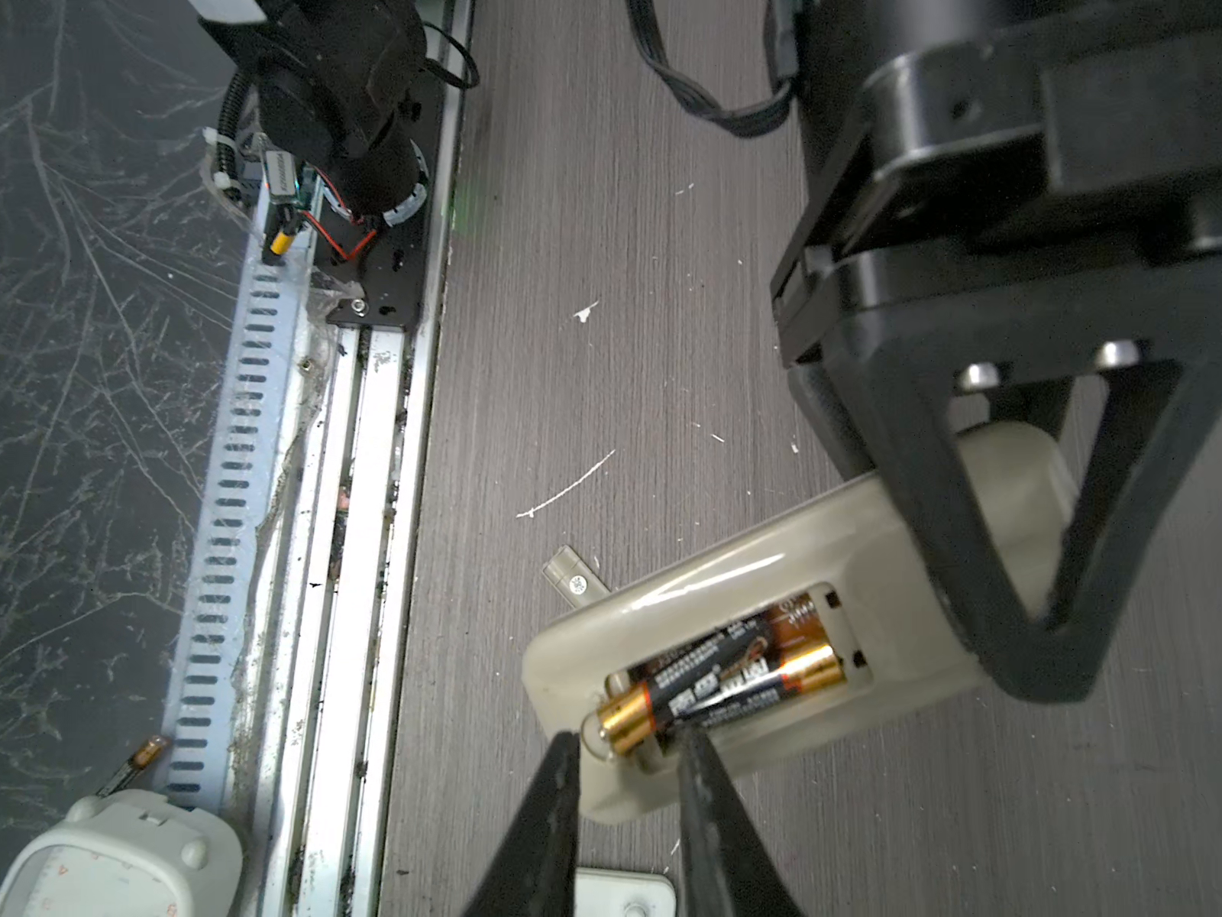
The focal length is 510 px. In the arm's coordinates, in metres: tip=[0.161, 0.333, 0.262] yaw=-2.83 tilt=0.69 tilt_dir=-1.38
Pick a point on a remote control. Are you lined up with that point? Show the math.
Remote control: at (735, 571)
Spot straight below the gripper: (618, 729)
Error right in the picture ≈ 0.025 m
Error up in the picture ≈ 0.032 m
Picture right, in the arm's axes = (cos(yaw), sin(yaw)) = (cos(-2.83), sin(-2.83)) = (-0.952, -0.307)
Picture up, in the arm's axes = (-sin(yaw), cos(yaw)) = (0.307, -0.952)
Move = error right × picture right + error up × picture up = 0.025 × (-0.952, -0.307) + 0.032 × (0.307, -0.952) = (-0.014, -0.038) m
Goal = tip + move = (0.161, 0.333) + (-0.014, -0.038) = (0.147, 0.295) m
Length of the move = √((-0.014)² + (-0.038)²) = 0.040 m
Lined up (within 0.02 m)? 0.040 ≥ 0.02, so no
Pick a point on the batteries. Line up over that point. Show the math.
Batteries: at (728, 682)
Spot straight below the gripper: (618, 729)
Error right in the picture ≈ 0.024 m
Error up in the picture ≈ 0.009 m
Picture right, in the arm's axes = (cos(yaw), sin(yaw)) = (cos(-2.83), sin(-2.83)) = (-0.952, -0.307)
Picture up, in the arm's axes = (-sin(yaw), cos(yaw)) = (0.307, -0.952)
Move = error right × picture right + error up × picture up = 0.024 × (-0.952, -0.307) + 0.009 × (0.307, -0.952) = (-0.020, -0.016) m
Goal = tip + move = (0.161, 0.333) + (-0.020, -0.016) = (0.141, 0.317) m
Length of the move = √((-0.020)² + (-0.016)²) = 0.026 m
Lined up already (within 0.02 m)? 0.026 ≥ 0.02, so no
